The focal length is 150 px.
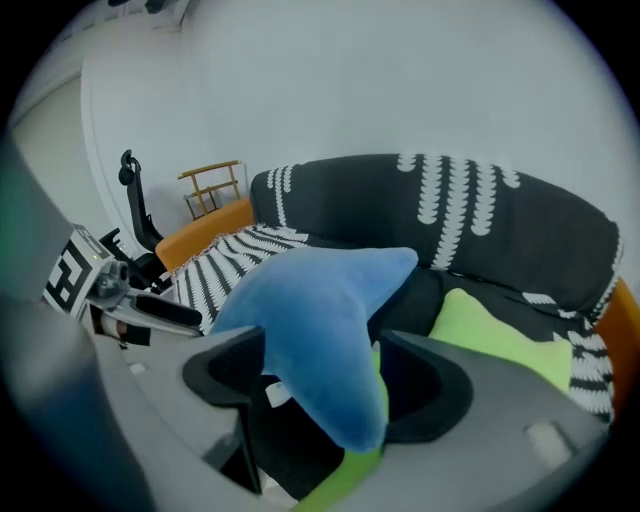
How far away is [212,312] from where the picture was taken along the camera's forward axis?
0.335m

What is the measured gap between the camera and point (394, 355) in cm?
6.5

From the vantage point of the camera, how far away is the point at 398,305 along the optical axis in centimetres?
27.9

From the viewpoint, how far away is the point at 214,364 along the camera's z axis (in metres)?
0.044

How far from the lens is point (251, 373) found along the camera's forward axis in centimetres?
6.3

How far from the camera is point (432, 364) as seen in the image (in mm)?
40

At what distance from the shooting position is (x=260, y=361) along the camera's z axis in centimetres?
7.1

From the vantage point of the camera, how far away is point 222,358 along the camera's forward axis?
0.159 feet

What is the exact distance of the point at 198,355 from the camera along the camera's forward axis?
0.141 ft
